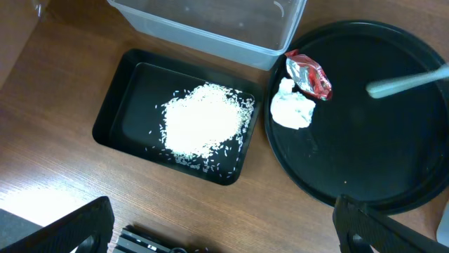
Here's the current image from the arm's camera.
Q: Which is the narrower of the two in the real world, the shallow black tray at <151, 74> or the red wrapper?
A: red wrapper
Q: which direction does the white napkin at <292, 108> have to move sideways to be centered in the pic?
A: left
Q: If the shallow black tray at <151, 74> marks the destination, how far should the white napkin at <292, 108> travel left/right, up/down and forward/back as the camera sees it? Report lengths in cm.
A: 26.3 left, 7.0 up, 4.8 forward
